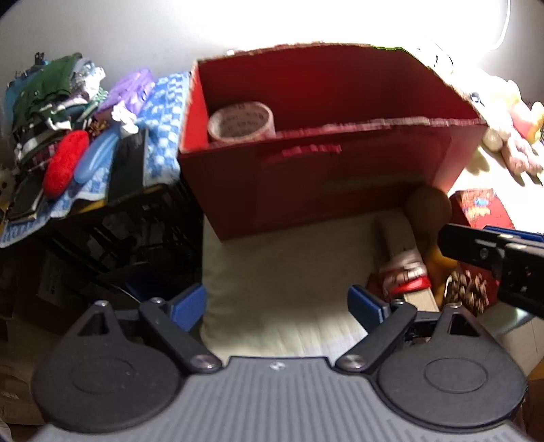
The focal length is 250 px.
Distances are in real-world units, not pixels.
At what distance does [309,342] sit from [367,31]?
0.804 meters

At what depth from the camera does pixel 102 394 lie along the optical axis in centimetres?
3.9

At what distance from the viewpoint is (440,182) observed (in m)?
0.246

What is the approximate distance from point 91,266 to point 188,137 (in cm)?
92.7

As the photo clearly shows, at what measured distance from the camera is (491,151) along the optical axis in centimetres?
32.6

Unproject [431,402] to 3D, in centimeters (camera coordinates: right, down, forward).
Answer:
(3.5, 4.1, 4.0)

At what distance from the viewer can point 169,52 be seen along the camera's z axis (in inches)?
21.36

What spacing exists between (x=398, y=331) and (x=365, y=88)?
1.183 ft

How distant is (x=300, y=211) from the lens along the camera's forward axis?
24.6cm

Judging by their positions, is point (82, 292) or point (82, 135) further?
point (82, 292)

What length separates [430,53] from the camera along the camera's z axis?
41.2cm

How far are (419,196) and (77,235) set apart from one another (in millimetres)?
1183

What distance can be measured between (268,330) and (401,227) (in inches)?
6.30

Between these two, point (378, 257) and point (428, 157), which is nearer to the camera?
point (428, 157)

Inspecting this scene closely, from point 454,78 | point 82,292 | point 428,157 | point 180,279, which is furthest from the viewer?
point 180,279

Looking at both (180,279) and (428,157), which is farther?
(180,279)

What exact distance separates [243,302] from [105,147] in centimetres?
39.6

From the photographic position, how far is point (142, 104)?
18.28 inches

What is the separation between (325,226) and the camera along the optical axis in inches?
10.66

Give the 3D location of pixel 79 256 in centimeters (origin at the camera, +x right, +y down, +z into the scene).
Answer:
(-74.4, 11.5, 71.4)

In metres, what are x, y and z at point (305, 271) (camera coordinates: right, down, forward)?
(0.025, 0.045, 0.247)

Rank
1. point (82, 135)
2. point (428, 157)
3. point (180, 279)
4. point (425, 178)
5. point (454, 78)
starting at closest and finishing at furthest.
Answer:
1. point (428, 157)
2. point (425, 178)
3. point (82, 135)
4. point (454, 78)
5. point (180, 279)

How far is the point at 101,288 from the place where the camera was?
65.1 cm
